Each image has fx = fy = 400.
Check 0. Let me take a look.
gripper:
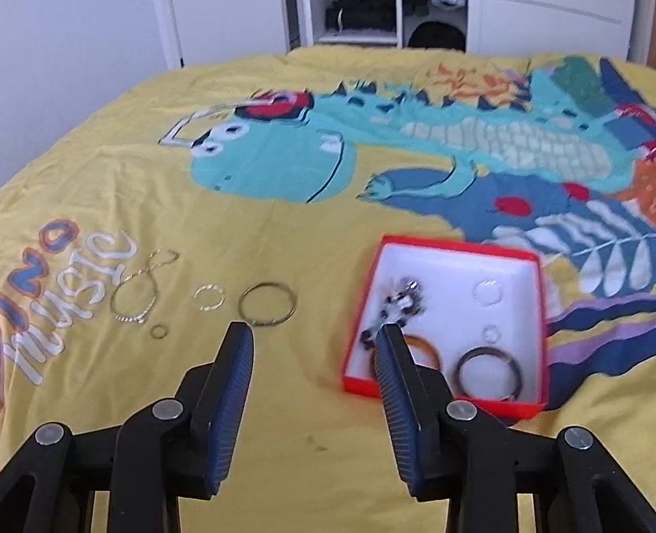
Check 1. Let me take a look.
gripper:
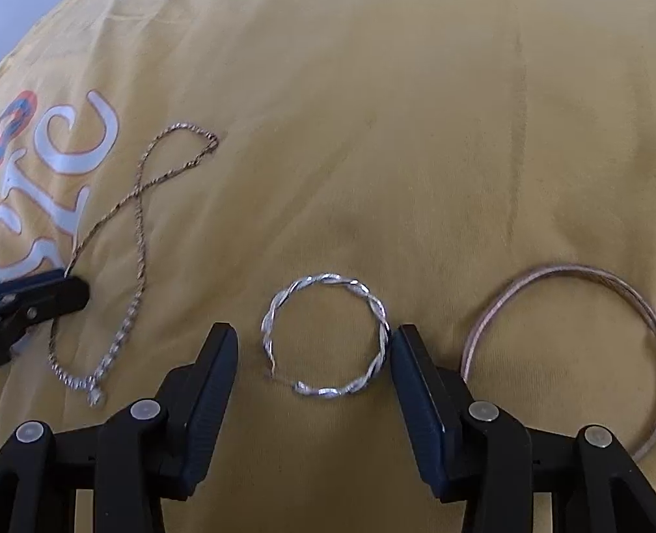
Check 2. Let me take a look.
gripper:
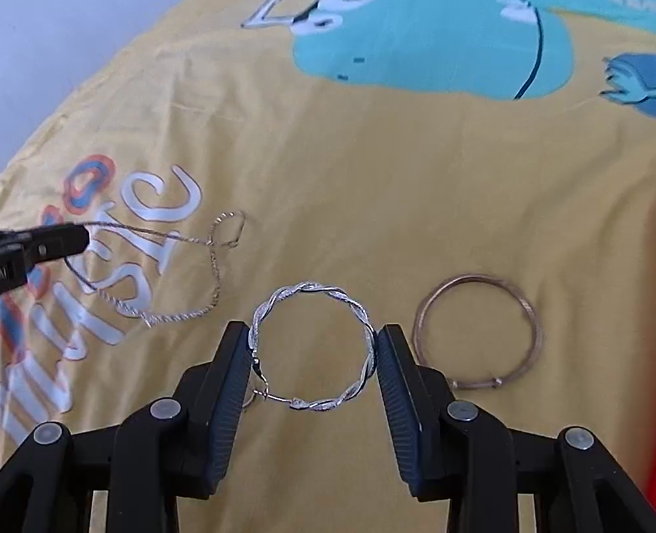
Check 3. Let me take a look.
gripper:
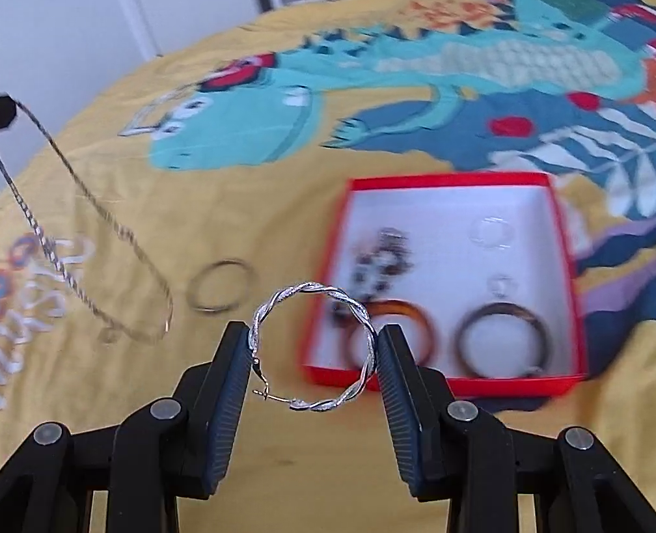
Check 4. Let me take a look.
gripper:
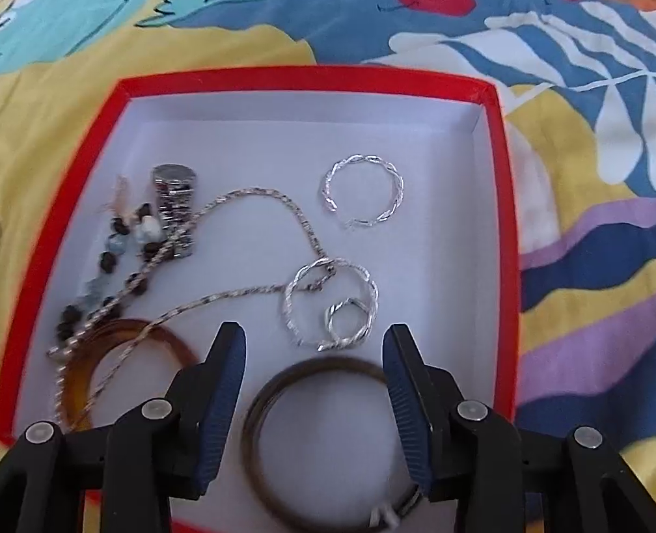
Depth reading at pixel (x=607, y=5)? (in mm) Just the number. 245
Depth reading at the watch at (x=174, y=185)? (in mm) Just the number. 193
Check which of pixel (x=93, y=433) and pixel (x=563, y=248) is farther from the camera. pixel (x=563, y=248)
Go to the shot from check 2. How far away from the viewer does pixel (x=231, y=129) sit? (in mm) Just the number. 364
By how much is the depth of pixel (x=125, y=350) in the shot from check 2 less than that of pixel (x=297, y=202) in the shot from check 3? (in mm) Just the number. 194
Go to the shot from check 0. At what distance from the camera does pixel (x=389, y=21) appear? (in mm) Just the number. 1487
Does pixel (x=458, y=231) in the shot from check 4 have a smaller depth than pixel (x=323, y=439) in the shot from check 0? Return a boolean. True
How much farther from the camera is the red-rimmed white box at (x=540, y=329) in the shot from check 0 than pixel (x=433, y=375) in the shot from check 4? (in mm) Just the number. 300
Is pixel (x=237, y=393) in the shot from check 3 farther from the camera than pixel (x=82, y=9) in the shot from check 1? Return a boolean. False
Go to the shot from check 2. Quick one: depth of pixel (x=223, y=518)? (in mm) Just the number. 183
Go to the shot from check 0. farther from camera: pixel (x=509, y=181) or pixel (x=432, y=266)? pixel (x=509, y=181)
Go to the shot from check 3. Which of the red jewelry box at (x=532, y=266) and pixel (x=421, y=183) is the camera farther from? pixel (x=421, y=183)
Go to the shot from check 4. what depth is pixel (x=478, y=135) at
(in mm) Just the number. 176
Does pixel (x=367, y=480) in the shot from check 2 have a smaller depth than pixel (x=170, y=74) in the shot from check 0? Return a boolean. True
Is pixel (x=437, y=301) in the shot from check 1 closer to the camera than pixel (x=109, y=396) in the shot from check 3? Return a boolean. True
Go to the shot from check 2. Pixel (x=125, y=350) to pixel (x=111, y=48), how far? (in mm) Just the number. 1596
